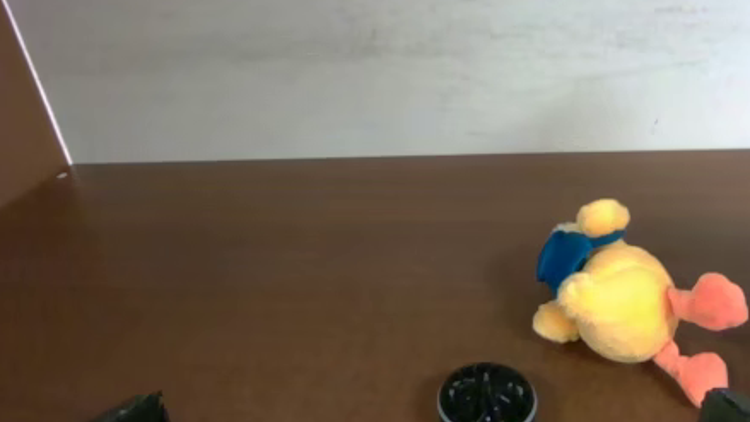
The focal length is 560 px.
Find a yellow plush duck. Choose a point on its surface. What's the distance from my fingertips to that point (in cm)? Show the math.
Where the fingertips would meet: pixel (432, 421), depth ≈ 9.5 cm
Yellow plush duck: pixel (619, 306), depth ≈ 30.5 cm
Forward = object depth − fingertip depth = 30.5 − 9.5 = 21.0 cm
Right of the fingertips ≈ 10.1 cm
Down from the fingertips ≈ 1.1 cm
Straight-line distance = √(forward² + right² + down²) = √(21.0² + 10.1² + 1.1²) = 23.3 cm
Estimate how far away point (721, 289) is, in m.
0.291
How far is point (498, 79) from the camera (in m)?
0.581
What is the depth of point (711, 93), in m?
0.565
